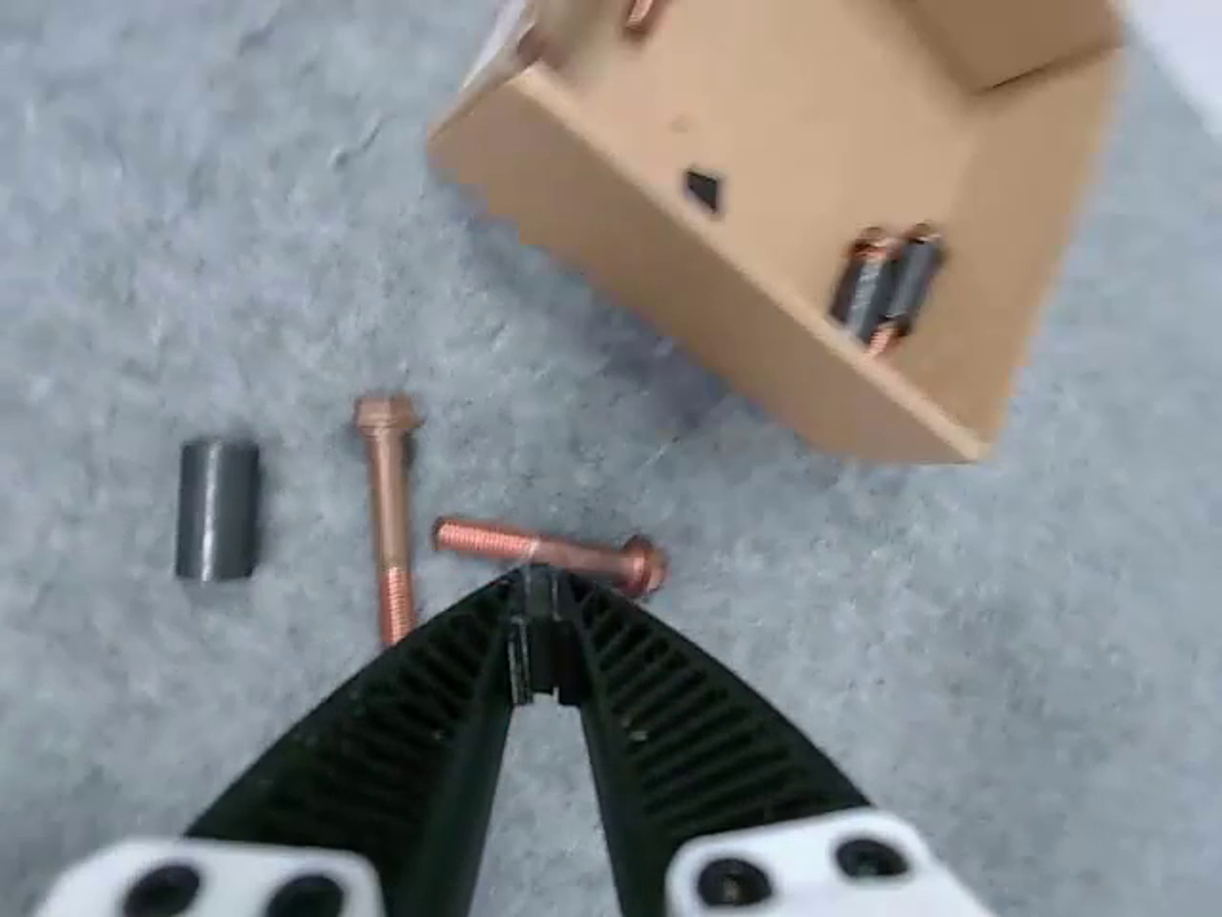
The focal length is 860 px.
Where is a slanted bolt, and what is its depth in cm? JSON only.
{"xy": [386, 518], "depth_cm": 22.8}
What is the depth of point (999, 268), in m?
0.271
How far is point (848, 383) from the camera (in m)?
0.230
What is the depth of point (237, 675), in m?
0.222
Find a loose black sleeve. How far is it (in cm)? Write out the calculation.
Pixel: (220, 505)
Opposite edges: (216, 580), (223, 437)
Apparent span = sqrt((223 - 216)**2 + (580 - 437)**2) = 143 px
Real span ~ 3.4 cm
Depth = focal length * real span / apparent span = 860 * 3.4 / 143 = 20.4 cm
